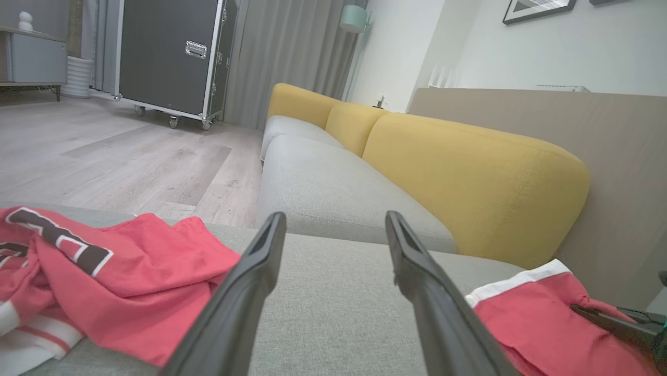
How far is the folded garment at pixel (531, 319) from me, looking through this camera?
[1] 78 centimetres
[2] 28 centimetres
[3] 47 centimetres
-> 2
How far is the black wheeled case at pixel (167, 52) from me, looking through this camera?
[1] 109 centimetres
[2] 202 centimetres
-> 2
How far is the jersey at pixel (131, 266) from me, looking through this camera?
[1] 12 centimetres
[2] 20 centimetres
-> 2
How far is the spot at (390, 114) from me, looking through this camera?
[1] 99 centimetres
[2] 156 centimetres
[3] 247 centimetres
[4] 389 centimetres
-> 2
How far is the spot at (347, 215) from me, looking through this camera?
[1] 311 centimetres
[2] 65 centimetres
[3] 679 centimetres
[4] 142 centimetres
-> 2
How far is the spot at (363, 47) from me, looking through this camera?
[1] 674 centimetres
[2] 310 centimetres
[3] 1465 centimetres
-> 2
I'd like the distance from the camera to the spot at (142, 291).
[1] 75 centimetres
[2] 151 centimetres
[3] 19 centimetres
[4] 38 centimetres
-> 3
